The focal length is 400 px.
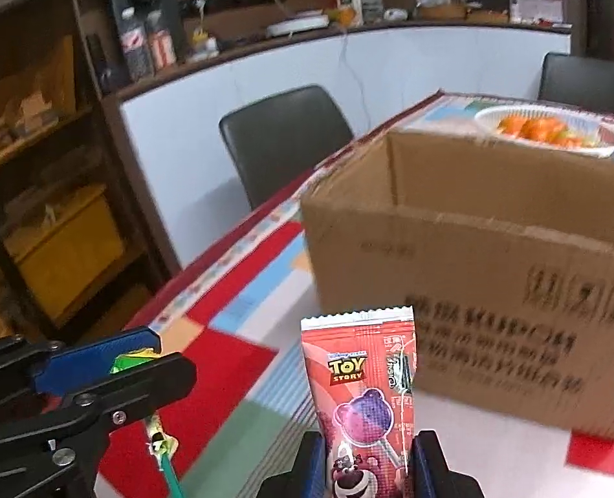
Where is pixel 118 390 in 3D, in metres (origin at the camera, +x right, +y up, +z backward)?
(-0.063, -0.042, -0.113)

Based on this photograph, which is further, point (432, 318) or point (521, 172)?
point (521, 172)

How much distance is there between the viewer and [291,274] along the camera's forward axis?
0.445 m

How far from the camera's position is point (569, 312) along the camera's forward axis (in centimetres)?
16.8

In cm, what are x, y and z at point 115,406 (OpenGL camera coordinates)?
(-6.1, -4.4, -10.6)

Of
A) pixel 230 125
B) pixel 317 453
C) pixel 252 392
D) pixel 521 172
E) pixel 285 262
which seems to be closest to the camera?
pixel 317 453

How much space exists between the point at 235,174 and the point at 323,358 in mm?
1162

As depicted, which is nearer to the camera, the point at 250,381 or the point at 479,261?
the point at 479,261

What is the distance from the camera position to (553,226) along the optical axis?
0.932 ft

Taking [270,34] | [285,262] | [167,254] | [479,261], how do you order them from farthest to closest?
1. [270,34]
2. [167,254]
3. [285,262]
4. [479,261]

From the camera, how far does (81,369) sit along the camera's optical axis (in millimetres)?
137

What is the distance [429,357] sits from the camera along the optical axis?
24.5 centimetres

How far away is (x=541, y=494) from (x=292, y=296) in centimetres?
29.7

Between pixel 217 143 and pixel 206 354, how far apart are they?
905 millimetres

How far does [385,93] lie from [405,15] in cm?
55.0

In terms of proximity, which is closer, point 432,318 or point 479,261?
point 479,261

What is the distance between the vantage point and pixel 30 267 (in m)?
0.848

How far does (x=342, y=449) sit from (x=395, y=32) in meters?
2.167

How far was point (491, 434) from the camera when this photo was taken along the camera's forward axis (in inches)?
9.02

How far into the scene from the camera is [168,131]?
1009 millimetres

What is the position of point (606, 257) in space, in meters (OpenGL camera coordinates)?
(0.132, 0.003, -0.143)

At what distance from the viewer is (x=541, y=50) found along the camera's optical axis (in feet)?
4.916

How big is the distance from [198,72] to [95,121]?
12.25 inches
